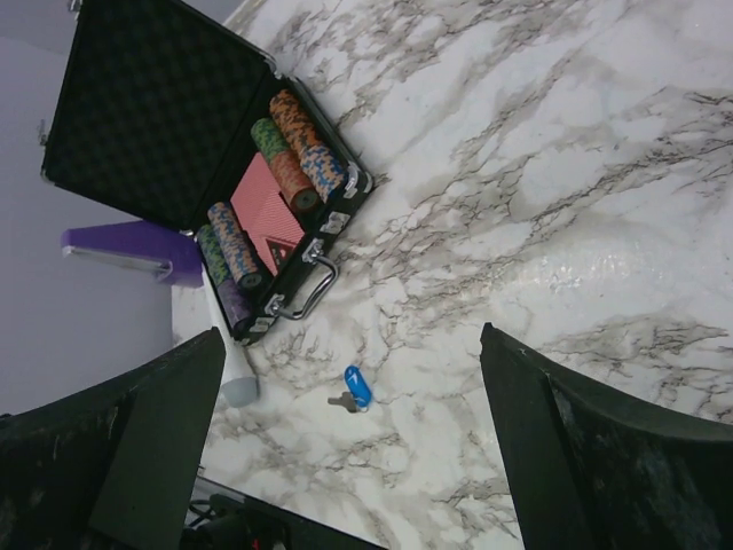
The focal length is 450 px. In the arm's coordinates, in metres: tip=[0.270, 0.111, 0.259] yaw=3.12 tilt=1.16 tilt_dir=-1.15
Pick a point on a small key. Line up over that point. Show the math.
Small key: at (345, 401)
Spot straight below the gripper: (599, 326)
Gap right in the picture ≈ -0.268 m
Gap up in the picture ≈ -0.081 m
Picture right, in the arm's axes = (cos(yaw), sin(yaw)) = (cos(3.12), sin(3.12)) = (-1.000, 0.022)
Picture up, in the arm's axes = (-sin(yaw), cos(yaw)) = (-0.022, -1.000)
Move = gap right × picture right + gap up × picture up = -0.268 × (-1.000, 0.022) + (-0.081) × (-0.022, -1.000) = (0.270, 0.075) m
New position = tip + move = (0.270, 0.111) + (0.270, 0.075) = (0.540, 0.186) m
Distance to move = √(0.270² + 0.075²) = 0.280 m
Lined up to begin with (within 0.02 m)? 0.280 ≥ 0.02, so no
